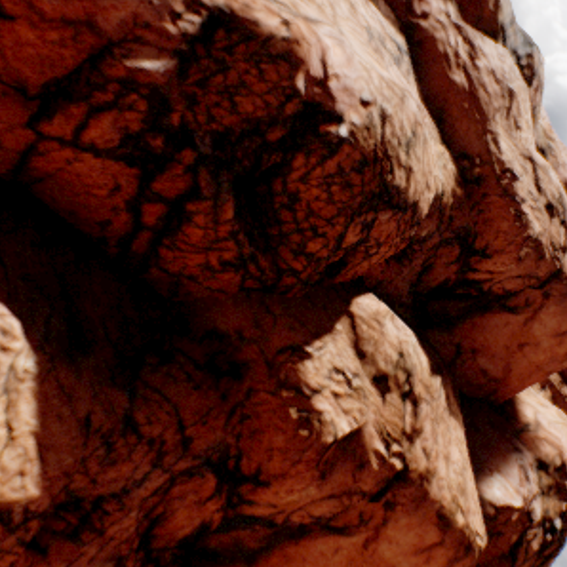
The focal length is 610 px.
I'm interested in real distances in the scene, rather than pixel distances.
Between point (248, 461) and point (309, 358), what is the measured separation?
12.5 feet

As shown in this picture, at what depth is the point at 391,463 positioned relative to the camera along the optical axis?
75.2 ft

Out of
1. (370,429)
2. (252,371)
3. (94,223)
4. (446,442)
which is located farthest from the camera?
(446,442)

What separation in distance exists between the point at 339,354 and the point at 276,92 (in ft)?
32.0

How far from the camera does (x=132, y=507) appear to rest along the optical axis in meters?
19.2

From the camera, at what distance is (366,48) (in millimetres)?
22668

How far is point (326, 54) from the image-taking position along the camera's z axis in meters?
18.7

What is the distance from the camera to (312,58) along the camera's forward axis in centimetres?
1825

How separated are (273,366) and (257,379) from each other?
25.1 inches

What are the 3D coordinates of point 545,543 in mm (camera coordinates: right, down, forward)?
(15313, 15055, 34287)

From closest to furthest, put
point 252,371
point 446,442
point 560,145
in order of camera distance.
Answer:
1. point 252,371
2. point 446,442
3. point 560,145

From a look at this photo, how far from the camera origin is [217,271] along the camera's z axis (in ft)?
65.0

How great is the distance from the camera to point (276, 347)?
2090 cm

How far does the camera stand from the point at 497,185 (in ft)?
94.4

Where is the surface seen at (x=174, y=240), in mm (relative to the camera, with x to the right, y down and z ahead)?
(-3082, -1342, 18900)

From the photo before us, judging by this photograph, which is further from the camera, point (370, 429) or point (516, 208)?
point (516, 208)

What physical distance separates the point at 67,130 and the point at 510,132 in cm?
2300

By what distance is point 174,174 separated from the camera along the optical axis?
17.4 meters

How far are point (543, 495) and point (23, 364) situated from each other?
31.0 metres

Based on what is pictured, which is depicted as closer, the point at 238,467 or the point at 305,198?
the point at 305,198

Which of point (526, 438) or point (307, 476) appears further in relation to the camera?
point (526, 438)

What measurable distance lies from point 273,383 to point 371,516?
7967 mm

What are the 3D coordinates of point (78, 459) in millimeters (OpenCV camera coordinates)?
(-4729, 4166, 16072)
